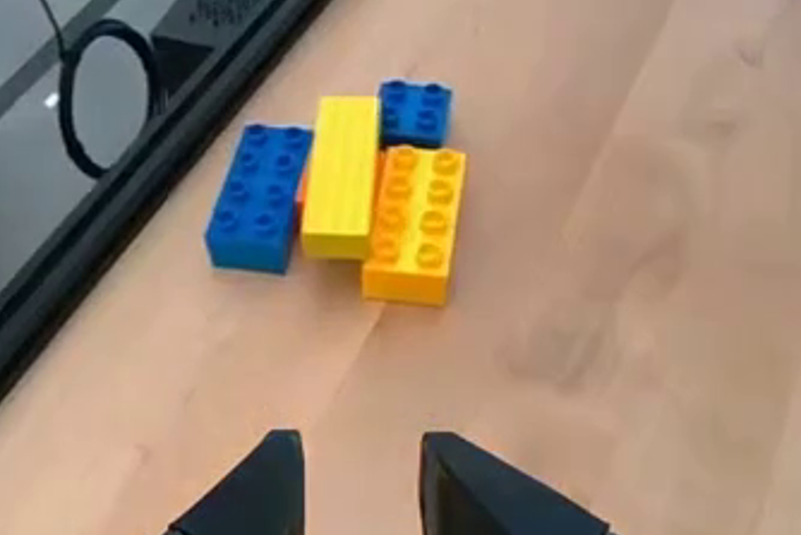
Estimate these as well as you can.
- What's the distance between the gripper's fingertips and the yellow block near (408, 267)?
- 18.8cm in a straight line.
